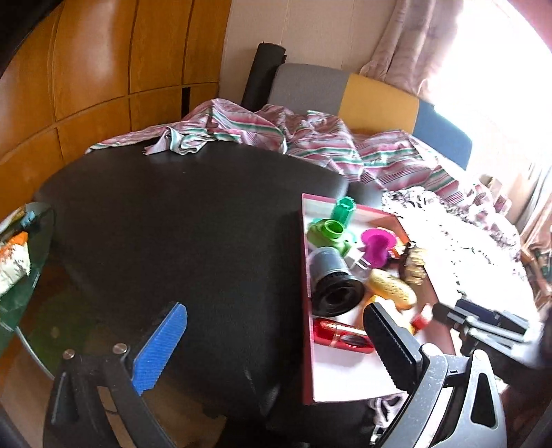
Q1. What's the camera's distance to the spot at column 382, row 201?
[A] 0.840 m
[B] 1.555 m
[C] 2.880 m
[D] 0.453 m
A1. D

Q2. How far is the spot at column 146, row 394 from the spot at column 268, row 225?
[A] 0.166 m
[B] 0.279 m
[C] 0.059 m
[D] 0.099 m
A2. B

Q3. Tell me the distance from the camera to the spot at column 125, row 118.
[A] 0.331 m
[B] 0.685 m
[C] 2.934 m
[D] 1.418 m
A3. B

Q4. the spot at column 237, row 357 vs the spot at column 233, row 392, which is further away
[A] the spot at column 233, row 392
[B] the spot at column 237, row 357
A4. B

Q5. Roughly how far is the spot at column 237, row 357 from the spot at column 382, row 201 in the actual scene?
[A] 0.775 m
[B] 0.153 m
[C] 0.452 m
[D] 0.263 m
A5. C

Q6. Checking: how far is the spot at column 268, row 225 from my camera right now?
[A] 0.546 m
[B] 0.327 m
A6. B

